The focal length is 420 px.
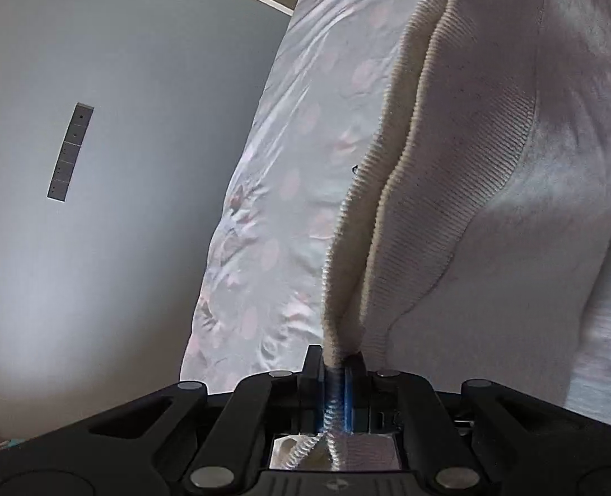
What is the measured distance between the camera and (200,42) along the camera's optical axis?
1.758m

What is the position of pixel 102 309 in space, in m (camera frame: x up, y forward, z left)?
(-0.279, 1.762, 0.947)

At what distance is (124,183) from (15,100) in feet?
2.207

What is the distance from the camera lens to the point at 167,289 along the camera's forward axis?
189.0cm

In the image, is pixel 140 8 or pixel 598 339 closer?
pixel 598 339

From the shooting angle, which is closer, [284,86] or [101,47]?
[284,86]

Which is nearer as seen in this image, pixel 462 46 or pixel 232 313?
pixel 462 46

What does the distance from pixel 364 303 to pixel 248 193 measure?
955 mm

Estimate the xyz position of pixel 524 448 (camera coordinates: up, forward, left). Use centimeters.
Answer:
(-3.5, 5.9, -3.8)

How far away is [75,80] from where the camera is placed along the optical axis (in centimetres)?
156.0

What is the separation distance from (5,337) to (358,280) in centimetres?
203.5

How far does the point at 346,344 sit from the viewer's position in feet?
0.433

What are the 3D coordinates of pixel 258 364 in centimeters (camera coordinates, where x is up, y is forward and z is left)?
(-22.7, 79.0, 9.4)

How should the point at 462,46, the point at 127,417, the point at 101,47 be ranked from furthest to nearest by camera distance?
the point at 101,47 → the point at 462,46 → the point at 127,417

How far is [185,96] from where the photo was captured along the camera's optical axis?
1.788 metres

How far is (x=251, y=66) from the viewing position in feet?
6.201

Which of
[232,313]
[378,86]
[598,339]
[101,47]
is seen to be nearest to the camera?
[598,339]

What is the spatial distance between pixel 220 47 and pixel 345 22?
1.158 metres

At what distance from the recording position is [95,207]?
1700 mm

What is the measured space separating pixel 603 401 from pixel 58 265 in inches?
76.48

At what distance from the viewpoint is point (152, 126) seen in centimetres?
175.4

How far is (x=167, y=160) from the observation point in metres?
1.806

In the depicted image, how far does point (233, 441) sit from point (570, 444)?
0.204ft
